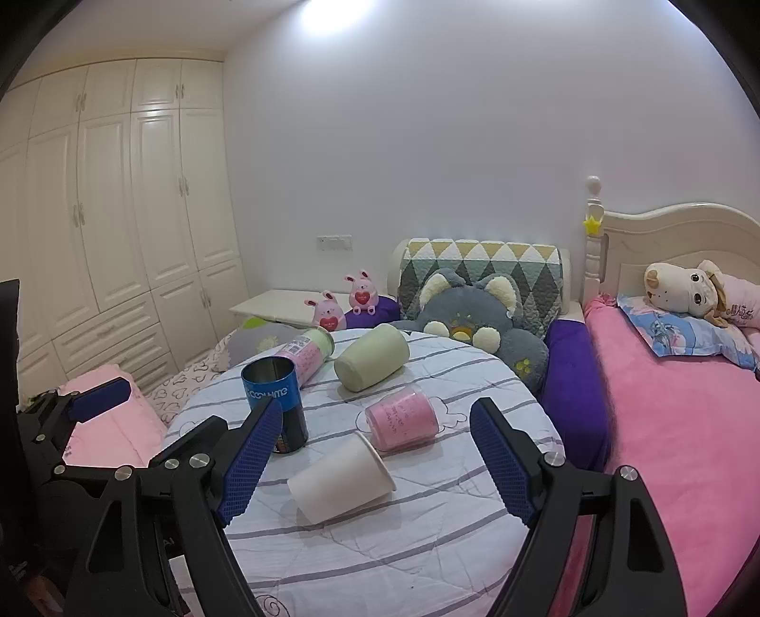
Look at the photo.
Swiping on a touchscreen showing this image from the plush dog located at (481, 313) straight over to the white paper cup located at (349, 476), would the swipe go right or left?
Left.
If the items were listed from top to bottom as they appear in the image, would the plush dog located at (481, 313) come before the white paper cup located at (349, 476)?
Yes.
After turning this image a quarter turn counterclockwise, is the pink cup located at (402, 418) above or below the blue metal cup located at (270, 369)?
Above.
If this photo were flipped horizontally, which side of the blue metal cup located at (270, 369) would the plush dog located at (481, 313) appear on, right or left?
Left.
